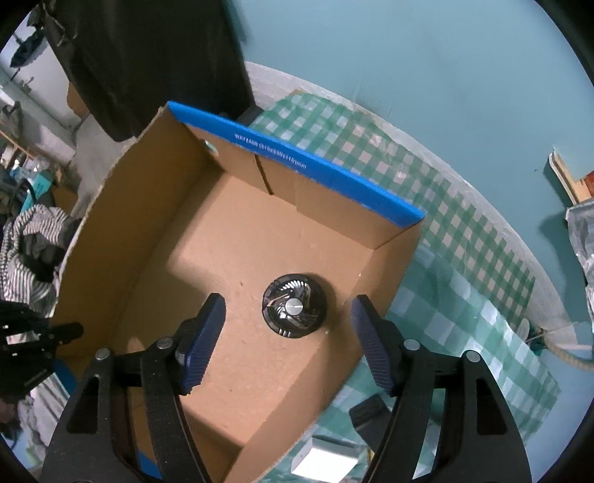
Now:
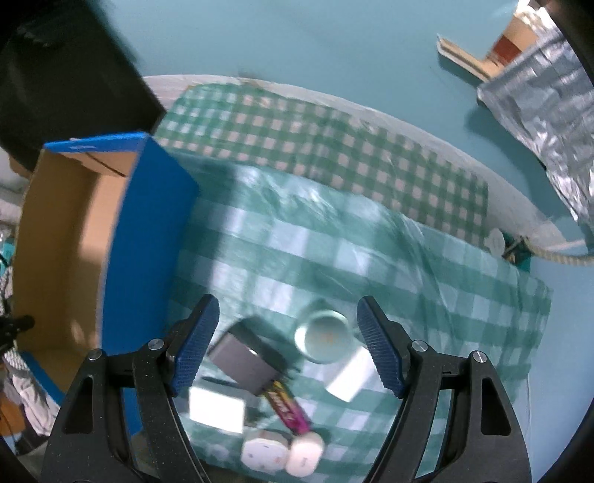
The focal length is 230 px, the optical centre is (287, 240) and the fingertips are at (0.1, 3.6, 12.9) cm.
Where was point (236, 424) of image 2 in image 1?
[336, 477]
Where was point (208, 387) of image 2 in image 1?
[319, 445]
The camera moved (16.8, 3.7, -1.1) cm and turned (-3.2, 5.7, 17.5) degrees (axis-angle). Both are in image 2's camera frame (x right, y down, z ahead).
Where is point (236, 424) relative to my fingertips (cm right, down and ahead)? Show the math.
Match in image 1: (336, 477)
Lens distortion: too large to triangulate
Depth ≈ 17.8 cm
Right of the camera ≈ -5.4 cm
Down from the camera ≈ 19.2 cm
From the fingertips = (right, down, depth) - fingertips = (-5.4, 19.2, 17.8) - (0.1, 3.6, 12.9) = (-5.5, 15.6, 4.9) cm
Between the fingers? no
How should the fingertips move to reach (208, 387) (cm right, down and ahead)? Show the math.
Match in image 1: (319, 445)
Lens distortion: too large to triangulate
Depth ≈ 19.5 cm
Right of the camera ≈ -8.3 cm
Down from the camera ≈ 15.4 cm
From the fingertips = (right, down, depth) - fingertips = (-8.3, 15.4, 19.5) - (0.1, 3.6, 12.9) = (-8.4, 11.8, 6.6) cm
Between the fingers? no
